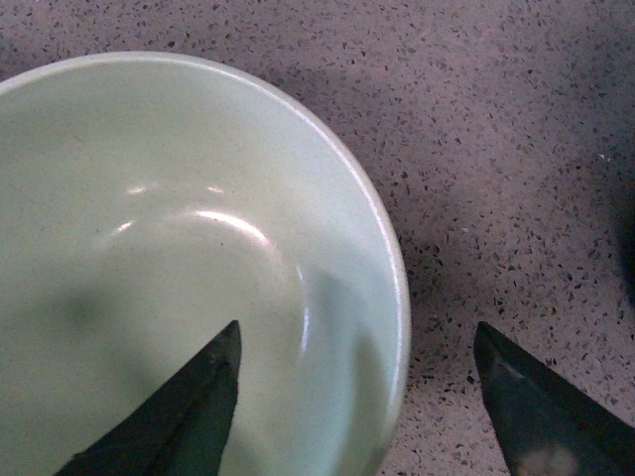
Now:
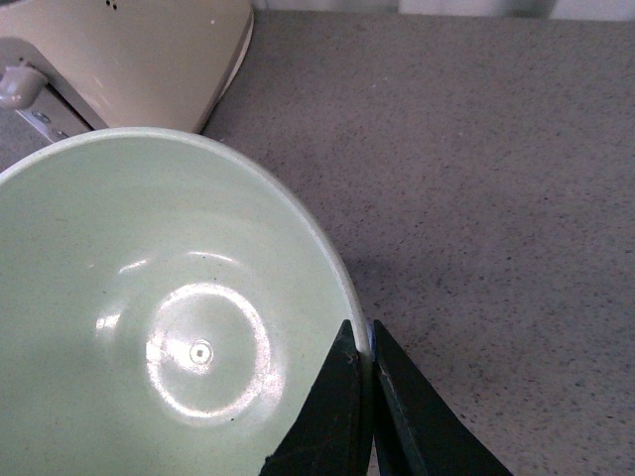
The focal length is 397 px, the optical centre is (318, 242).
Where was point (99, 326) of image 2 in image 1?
moved
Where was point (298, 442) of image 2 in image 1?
on the gripper
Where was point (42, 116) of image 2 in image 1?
out of view
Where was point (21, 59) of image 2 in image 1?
out of view
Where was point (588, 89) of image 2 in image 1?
out of view
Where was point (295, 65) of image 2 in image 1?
out of view
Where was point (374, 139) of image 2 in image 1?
out of view
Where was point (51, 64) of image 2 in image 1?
out of view
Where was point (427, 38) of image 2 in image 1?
out of view
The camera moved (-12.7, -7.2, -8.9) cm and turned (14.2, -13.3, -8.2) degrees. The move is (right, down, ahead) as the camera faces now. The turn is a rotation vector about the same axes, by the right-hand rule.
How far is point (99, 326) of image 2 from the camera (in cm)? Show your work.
Match in image 1: it moved, so can't triangulate
Depth ≈ 15.1 cm
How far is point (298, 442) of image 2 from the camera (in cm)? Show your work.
Match in image 1: it moves with the camera, so can't triangulate
Depth ≈ 6.2 cm
